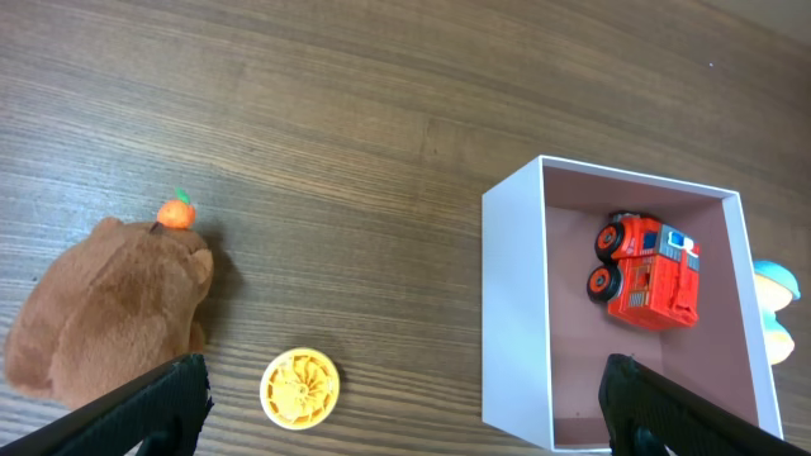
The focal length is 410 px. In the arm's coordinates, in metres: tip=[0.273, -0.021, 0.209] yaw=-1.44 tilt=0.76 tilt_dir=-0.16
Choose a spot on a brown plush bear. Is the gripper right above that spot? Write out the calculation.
Brown plush bear: at (105, 324)
Where the gripper would land: (323, 351)
Offset right in the image: about -0.114 m
Offset up in the image: about 0.013 m
Image right, in the arm's axes = (cos(yaw), sin(yaw)) = (cos(-1.44), sin(-1.44)) = (0.130, -0.991)
Image up, in the arm's axes = (-sin(yaw), cos(yaw)) = (0.991, 0.130)
Move = offset right * image right + offset up * image up = -0.114 * (0.130, -0.991) + 0.013 * (0.991, 0.130) = (-0.002, 0.115) m
New position = tip + move = (0.273, -0.021) + (-0.002, 0.115) = (0.271, 0.094) m
Length of the move = sqrt((-0.002)^2 + 0.115^2) = 0.115 m
Lined up (within 0.02 m)? 0.115 >= 0.02, so no
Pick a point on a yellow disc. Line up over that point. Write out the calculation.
Yellow disc: at (299, 386)
Where the gripper would land: (323, 351)
Offset right in the image: about -0.017 m
Offset up in the image: about -0.022 m
Image right, in the arm's axes = (cos(yaw), sin(yaw)) = (cos(-1.44), sin(-1.44)) = (0.130, -0.991)
Image up, in the arm's axes = (-sin(yaw), cos(yaw)) = (0.991, 0.130)
Move = offset right * image right + offset up * image up = -0.017 * (0.130, -0.991) + (-0.022) * (0.991, 0.130) = (-0.024, 0.014) m
New position = tip + move = (0.273, -0.021) + (-0.024, 0.014) = (0.249, -0.007) m
Length of the move = sqrt((-0.024)^2 + 0.014^2) = 0.028 m
Already lined up (within 0.02 m)? 0.028 >= 0.02, so no
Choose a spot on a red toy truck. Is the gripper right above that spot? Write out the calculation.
Red toy truck: at (646, 279)
Where the gripper would land: (323, 351)
Offset right in the image: about 0.255 m
Offset up in the image: about 0.059 m
Image right, in the arm's axes = (cos(yaw), sin(yaw)) = (cos(-1.44), sin(-1.44)) = (0.130, -0.991)
Image up, in the arm's axes = (-sin(yaw), cos(yaw)) = (0.991, 0.130)
Move = offset right * image right + offset up * image up = 0.255 * (0.130, -0.991) + 0.059 * (0.991, 0.130) = (0.092, -0.245) m
New position = tip + move = (0.273, -0.021) + (0.092, -0.245) = (0.365, -0.266) m
Length of the move = sqrt(0.092^2 + (-0.245)^2) = 0.262 m
Lined up (within 0.02 m)? 0.262 >= 0.02, so no
